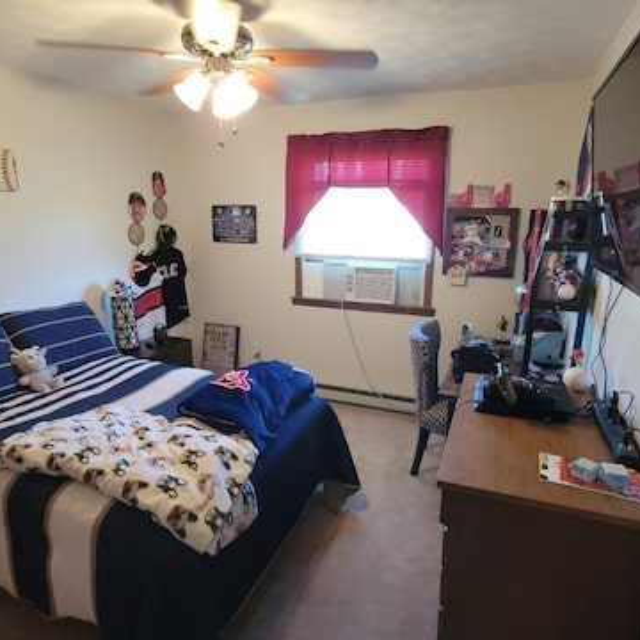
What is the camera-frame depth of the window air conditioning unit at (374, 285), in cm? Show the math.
Opposite edges: (345, 285), (396, 285)
Real size across the line of sight ≈ 39.1 cm
Apparent size = 396 - 345 = 51 px
Focal length ≈ 460 px
Depth = focal length · real size / apparent size = 460 · 39.1 / 51 = 352.7 cm
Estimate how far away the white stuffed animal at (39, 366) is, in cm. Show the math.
Opposite edges: (10, 350), (63, 384)
Real size across the line of sight ≈ 32.8 cm
Apparent size = √((63 - 10)² + (384 - 350)²) = 63 px
Depth = focal length · real size / apparent size = 460 · 32.8 / 63 = 239.5 cm
